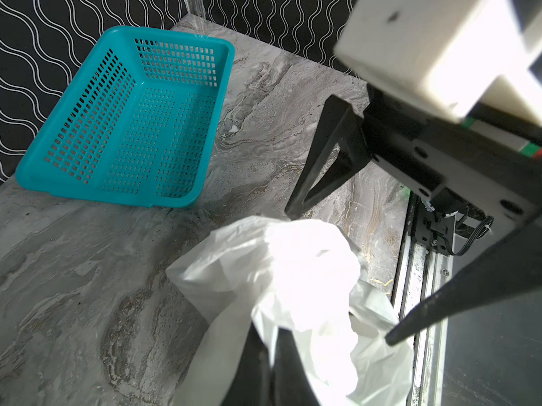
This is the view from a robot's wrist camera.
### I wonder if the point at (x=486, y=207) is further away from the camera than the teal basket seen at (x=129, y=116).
No.

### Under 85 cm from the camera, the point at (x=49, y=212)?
Yes.

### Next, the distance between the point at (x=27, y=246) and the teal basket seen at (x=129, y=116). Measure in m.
0.28 m.

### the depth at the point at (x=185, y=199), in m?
0.32 m.

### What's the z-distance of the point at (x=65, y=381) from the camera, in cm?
32 cm.

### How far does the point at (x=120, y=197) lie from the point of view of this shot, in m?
0.31 m.

